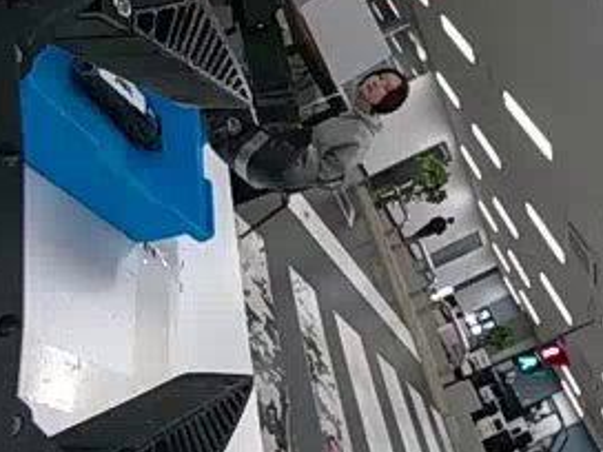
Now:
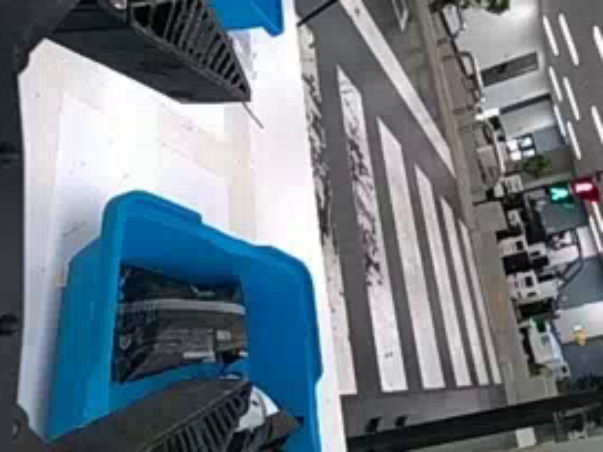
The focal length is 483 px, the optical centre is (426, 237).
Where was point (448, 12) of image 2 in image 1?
[392, 206]
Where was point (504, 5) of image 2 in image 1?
[442, 195]
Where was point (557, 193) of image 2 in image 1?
[526, 362]
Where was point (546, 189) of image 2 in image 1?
[514, 359]
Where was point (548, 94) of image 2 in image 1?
[496, 267]
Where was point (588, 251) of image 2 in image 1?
[569, 418]
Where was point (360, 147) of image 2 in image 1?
[317, 344]
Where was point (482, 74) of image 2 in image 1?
[431, 257]
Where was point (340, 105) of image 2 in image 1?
[294, 304]
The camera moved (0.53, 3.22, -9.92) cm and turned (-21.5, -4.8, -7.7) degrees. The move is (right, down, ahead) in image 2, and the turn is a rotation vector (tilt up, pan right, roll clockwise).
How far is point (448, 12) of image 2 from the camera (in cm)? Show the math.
Match in image 1: (392, 206)
Lens distortion: small
Without the rotation = (392, 206) rotated by (21.5, 4.8, 7.7) degrees = (450, 9)
Parallax in y = 9 - 12 = -3 px, too small to triangulate
Depth by eye ≈ 786.4 cm
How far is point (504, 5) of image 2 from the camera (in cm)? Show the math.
Match in image 1: (442, 195)
Lens distortion: small
Without the rotation = (442, 195) rotated by (21.5, 4.8, 7.7) degrees = (507, 2)
Parallax in x = 507 - 504 = 3 px, too small to triangulate
Depth by eye ≈ 769.5 cm
